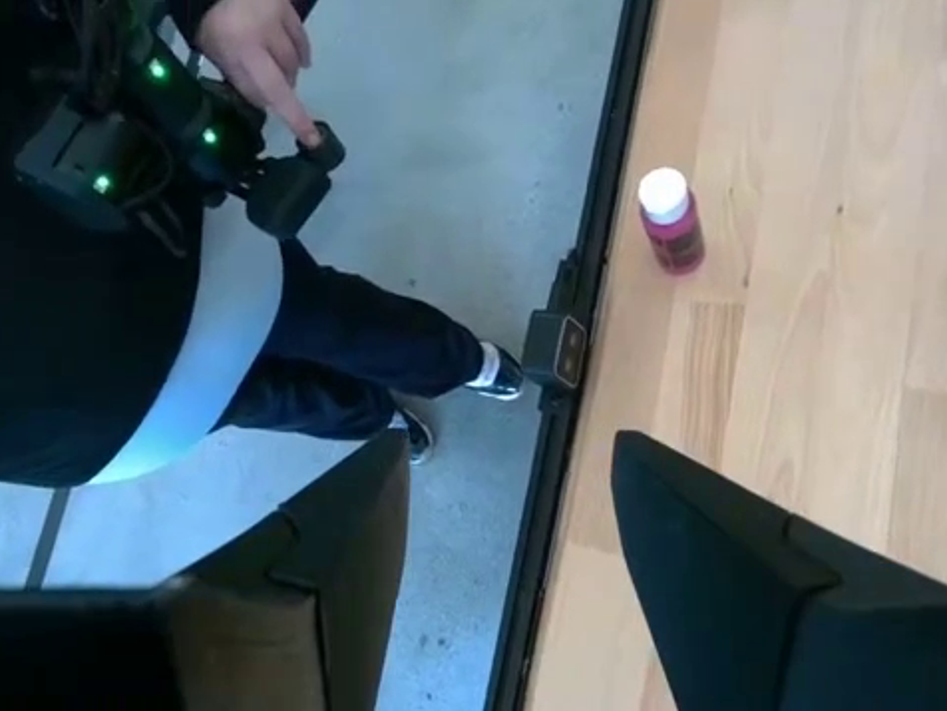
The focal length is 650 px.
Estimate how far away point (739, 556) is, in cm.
6.7
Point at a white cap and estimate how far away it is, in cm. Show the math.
Location: (665, 186)
Edge pixels: (664, 168), (664, 224)
Span in pixels = 224 − 168 = 56 px
True span ≈ 3.2 cm
Depth = focal length × true span ÷ span in pixels = 650 × 3.2 ÷ 56 = 37.1 cm
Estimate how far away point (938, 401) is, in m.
0.376
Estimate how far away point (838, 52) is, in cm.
44.8
